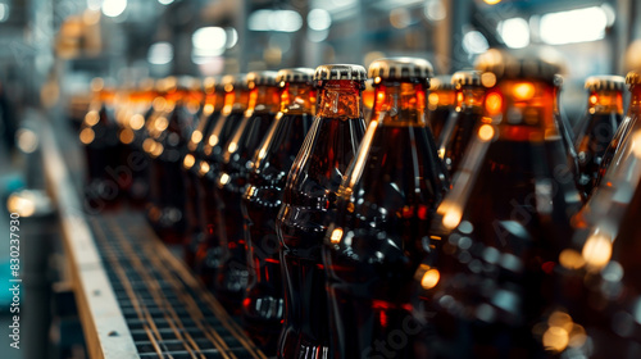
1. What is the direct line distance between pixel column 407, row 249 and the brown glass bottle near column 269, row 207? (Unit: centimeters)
16.4 centimeters
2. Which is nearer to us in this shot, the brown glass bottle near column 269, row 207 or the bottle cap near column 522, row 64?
the bottle cap
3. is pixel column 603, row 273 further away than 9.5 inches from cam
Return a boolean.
true
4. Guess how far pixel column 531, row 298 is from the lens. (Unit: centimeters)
43.4 centimeters
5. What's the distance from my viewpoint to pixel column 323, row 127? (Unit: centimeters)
58.7 centimeters
